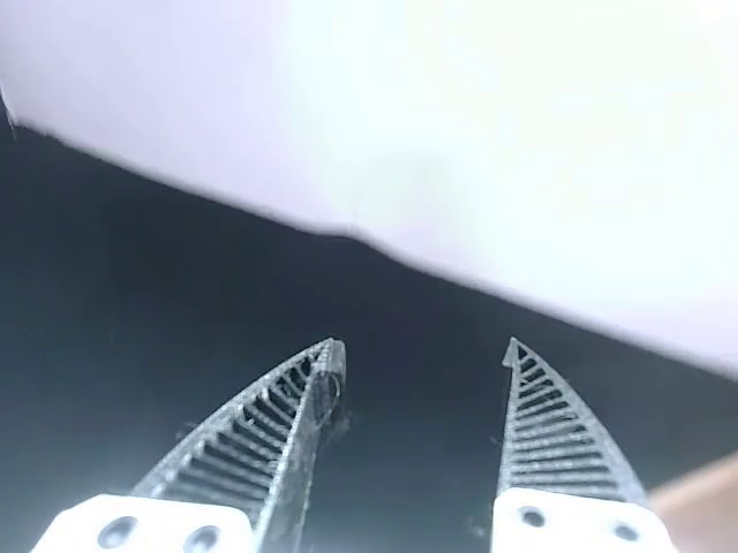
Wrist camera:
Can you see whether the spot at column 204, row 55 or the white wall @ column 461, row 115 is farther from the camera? The spot at column 204, row 55 is further.
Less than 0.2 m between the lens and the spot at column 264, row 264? No.
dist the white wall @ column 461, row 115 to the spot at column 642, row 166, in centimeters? Straight line: 8.4 cm.
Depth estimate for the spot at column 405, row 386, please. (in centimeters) Roughly 25.5 cm from the viewpoint.
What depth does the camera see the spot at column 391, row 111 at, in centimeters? The camera is 27.1 cm from the spot at column 391, row 111.
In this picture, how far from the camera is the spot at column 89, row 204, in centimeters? Close to 36.8 cm.
